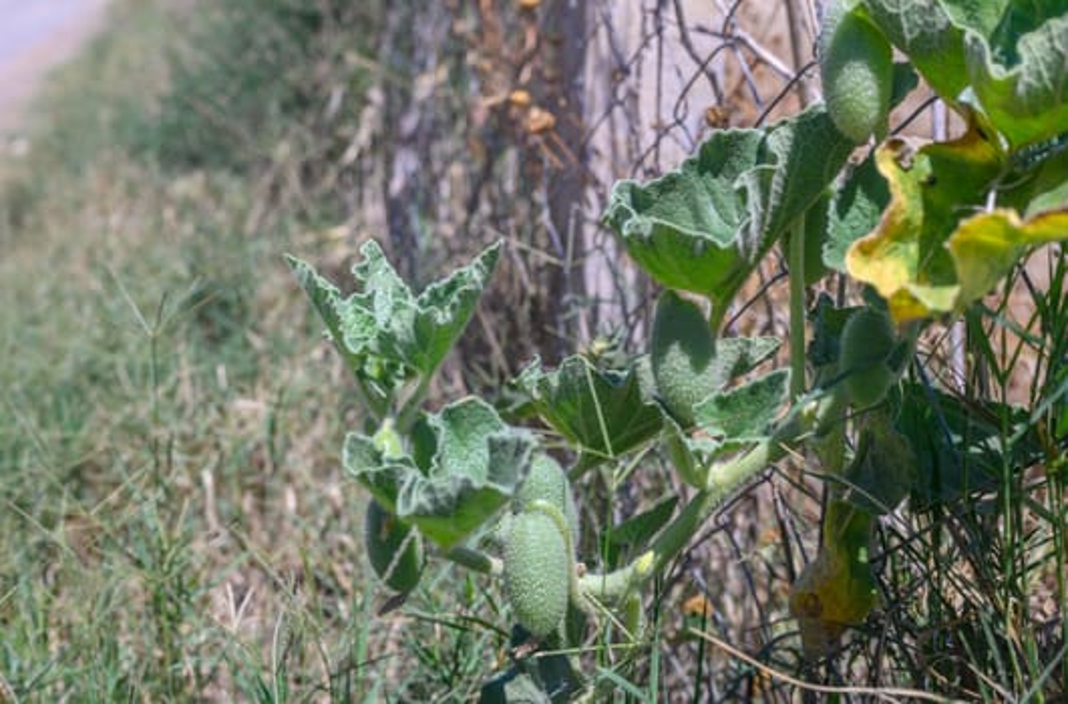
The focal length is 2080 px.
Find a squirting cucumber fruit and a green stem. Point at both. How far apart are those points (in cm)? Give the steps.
Squirting cucumber fruit: at (538, 572), depth ≈ 68.4 cm
Green stem: at (713, 499), depth ≈ 71.4 cm
Offset across the image ≈ 6.4 cm
Depth offset = 71.4 − 68.4 = 3.0 cm
Straight-line distance = √(offset across the image² + depth offset²) = √(6.4² + 3.0²) = 7.1 cm
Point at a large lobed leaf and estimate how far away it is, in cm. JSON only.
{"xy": [727, 202], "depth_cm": 71.0}
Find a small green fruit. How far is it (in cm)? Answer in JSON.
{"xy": [682, 357], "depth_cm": 69.6}
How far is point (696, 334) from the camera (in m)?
0.694
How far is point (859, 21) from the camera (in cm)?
68.0
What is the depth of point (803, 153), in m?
0.687
